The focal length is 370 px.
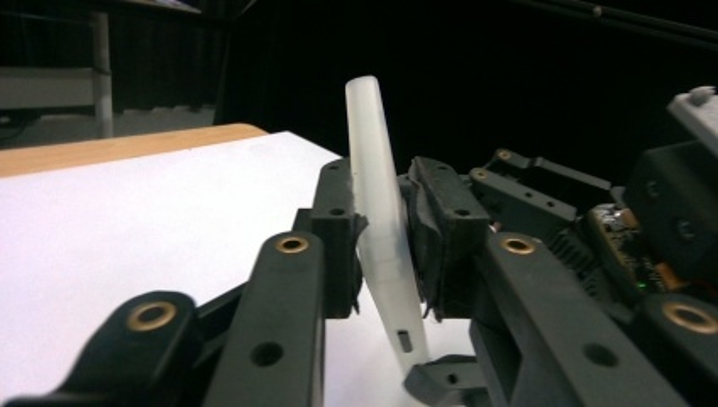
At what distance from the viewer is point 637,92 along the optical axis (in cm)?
79.1

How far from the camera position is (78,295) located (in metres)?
0.237

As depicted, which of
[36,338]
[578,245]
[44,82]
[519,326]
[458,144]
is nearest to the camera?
[519,326]

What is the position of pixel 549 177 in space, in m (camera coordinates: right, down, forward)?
(0.091, -0.012, 0.173)

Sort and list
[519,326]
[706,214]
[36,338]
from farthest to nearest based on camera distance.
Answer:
1. [36,338]
2. [706,214]
3. [519,326]

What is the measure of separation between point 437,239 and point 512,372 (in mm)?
29

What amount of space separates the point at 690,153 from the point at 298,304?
14.5cm

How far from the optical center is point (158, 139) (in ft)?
1.678

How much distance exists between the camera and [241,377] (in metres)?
0.048

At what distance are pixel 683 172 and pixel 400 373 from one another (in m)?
0.200

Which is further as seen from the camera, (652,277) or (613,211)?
(613,211)

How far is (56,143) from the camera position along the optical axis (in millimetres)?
1566

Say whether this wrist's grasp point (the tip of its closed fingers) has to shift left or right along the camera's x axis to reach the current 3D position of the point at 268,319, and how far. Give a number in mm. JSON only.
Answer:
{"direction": "left", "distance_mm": 25}

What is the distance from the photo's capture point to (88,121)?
1.827m

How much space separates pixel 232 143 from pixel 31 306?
0.338 metres

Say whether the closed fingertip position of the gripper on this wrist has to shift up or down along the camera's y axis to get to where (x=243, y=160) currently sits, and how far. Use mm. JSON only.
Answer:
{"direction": "up", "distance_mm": 63}

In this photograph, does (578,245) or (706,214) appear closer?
(706,214)

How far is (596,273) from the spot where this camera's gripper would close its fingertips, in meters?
0.097

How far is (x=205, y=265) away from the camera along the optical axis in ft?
0.966

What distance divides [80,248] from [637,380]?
0.333 meters

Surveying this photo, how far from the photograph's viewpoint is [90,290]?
243 millimetres

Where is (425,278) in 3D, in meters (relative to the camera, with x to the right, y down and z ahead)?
(0.017, 0.019, 0.089)

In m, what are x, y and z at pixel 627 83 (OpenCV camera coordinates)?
(0.593, -0.260, 0.797)

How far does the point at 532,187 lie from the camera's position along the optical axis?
0.178 m

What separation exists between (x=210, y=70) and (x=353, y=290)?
255.7 cm

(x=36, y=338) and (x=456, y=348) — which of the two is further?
(x=456, y=348)

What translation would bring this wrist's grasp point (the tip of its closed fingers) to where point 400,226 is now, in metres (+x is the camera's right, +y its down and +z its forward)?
(0.001, -0.001, -0.017)
